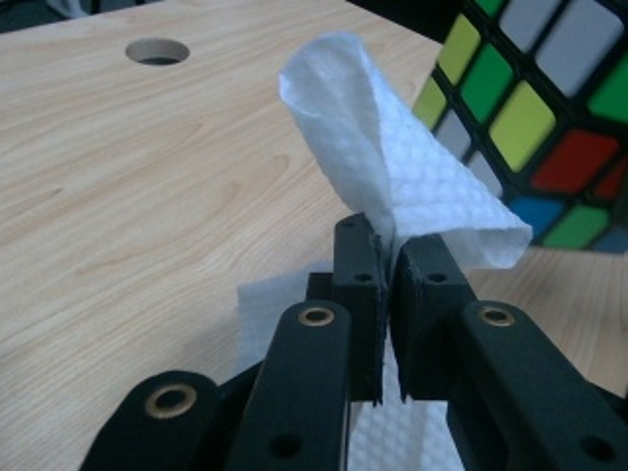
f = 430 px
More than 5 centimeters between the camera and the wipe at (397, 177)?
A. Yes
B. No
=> A
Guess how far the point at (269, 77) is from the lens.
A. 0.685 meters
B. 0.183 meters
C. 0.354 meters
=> C
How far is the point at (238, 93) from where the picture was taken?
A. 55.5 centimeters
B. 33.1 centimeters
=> B
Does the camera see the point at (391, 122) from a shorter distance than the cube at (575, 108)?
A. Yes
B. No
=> B
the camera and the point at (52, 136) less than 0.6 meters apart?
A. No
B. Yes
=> B
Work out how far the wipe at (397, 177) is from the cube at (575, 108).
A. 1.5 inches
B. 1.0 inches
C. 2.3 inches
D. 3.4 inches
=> A
